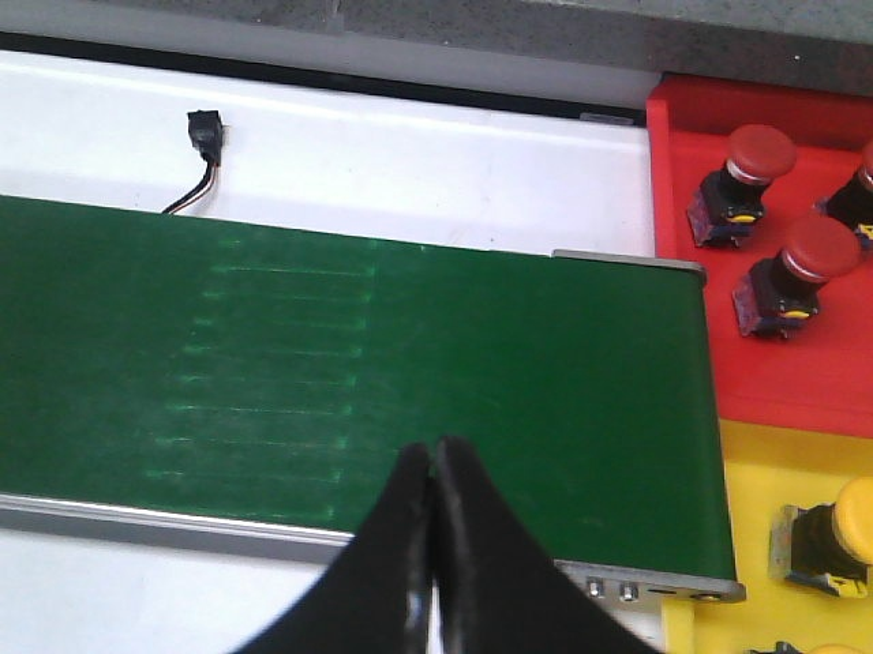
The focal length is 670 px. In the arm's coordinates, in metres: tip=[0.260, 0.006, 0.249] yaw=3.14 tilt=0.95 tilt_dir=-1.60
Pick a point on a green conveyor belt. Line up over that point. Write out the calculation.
Green conveyor belt: pixel (201, 367)
Spot straight below the gripper: (440, 640)
Error right in the image ≈ -0.105 m
Error up in the image ≈ 0.110 m
Image right, in the arm's axes = (cos(yaw), sin(yaw)) = (cos(3.14), sin(3.14)) = (-1.000, 0.002)
Image up, in the arm's axes = (-sin(yaw), cos(yaw)) = (-0.002, -1.000)
Move = error right · image right + error up · image up = -0.105 · (-1.000, 0.002) + 0.110 · (-0.002, -1.000) = (0.105, -0.110) m
New position = tip + move = (0.260, 0.006) + (0.105, -0.110) = (0.365, -0.104) m
Length of the move = √(0.105² + (-0.110)²) = 0.152 m
Lined up before moving (within 0.02 m)? 0.152 ≥ 0.02, so no
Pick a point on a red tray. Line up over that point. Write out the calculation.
Red tray: pixel (810, 380)
Spot straight below the gripper: (440, 640)
Error right in the image ≈ 0.214 m
Error up in the image ≈ 0.139 m
Image right, in the arm's axes = (cos(yaw), sin(yaw)) = (cos(3.14), sin(3.14)) = (-1.000, 0.002)
Image up, in the arm's axes = (-sin(yaw), cos(yaw)) = (-0.002, -1.000)
Move = error right · image right + error up · image up = 0.214 · (-1.000, 0.002) + 0.139 · (-0.002, -1.000) = (-0.214, -0.139) m
New position = tip + move = (0.260, 0.006) + (-0.214, -0.139) = (0.046, -0.133) m
Length of the move = √((-0.214)² + (-0.139)²) = 0.255 m
Lined up before moving (within 0.02 m)? 0.255 ≥ 0.02, so no
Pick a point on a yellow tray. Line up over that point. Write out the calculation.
Yellow tray: pixel (778, 466)
Spot straight below the gripper: (440, 640)
Error right in the image ≈ 0.181 m
Error up in the image ≈ 0.089 m
Image right, in the arm's axes = (cos(yaw), sin(yaw)) = (cos(3.14), sin(3.14)) = (-1.000, 0.002)
Image up, in the arm's axes = (-sin(yaw), cos(yaw)) = (-0.002, -1.000)
Move = error right · image right + error up · image up = 0.181 · (-1.000, 0.002) + 0.089 · (-0.002, -1.000) = (-0.181, -0.089) m
New position = tip + move = (0.260, 0.006) + (-0.181, -0.089) = (0.079, -0.083) m
Length of the move = √((-0.181)² + (-0.089)²) = 0.202 m
Lined up before moving (within 0.02 m)? 0.202 ≥ 0.02, so no
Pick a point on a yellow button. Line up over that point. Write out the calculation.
Yellow button: pixel (853, 510)
Spot straight below the gripper: (440, 640)
Error right in the image ≈ 0.170 m
Error up in the image ≈ 0.045 m
Image right, in the arm's axes = (cos(yaw), sin(yaw)) = (cos(3.14), sin(3.14)) = (-1.000, 0.002)
Image up, in the arm's axes = (-sin(yaw), cos(yaw)) = (-0.002, -1.000)
Move = error right · image right + error up · image up = 0.170 · (-1.000, 0.002) + 0.045 · (-0.002, -1.000) = (-0.170, -0.045) m
New position = tip + move = (0.260, 0.006) + (-0.170, -0.045) = (0.090, -0.039) m
Length of the move = √((-0.170)² + (-0.045)²) = 0.176 m
Lined up before moving (within 0.02 m)? 0.176 ≥ 0.02, so no
